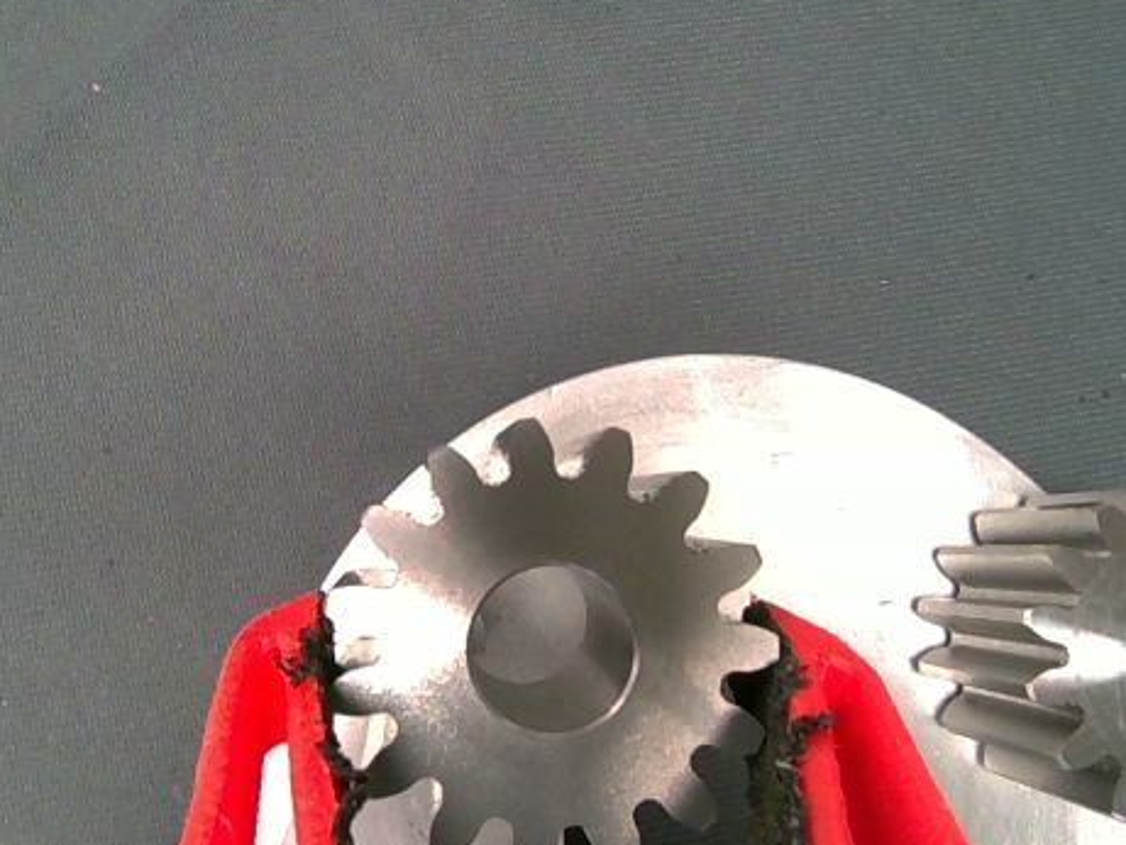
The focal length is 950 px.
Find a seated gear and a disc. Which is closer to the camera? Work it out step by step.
Seated gear: at (1100, 650), depth ≈ 10.9 cm
Disc: at (792, 457), depth ≈ 13.8 cm
Depths: 10.9 < 13.8
Closer: seated gear
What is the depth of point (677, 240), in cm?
15.3
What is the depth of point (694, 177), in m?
0.155
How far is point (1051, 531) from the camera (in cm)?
12.0
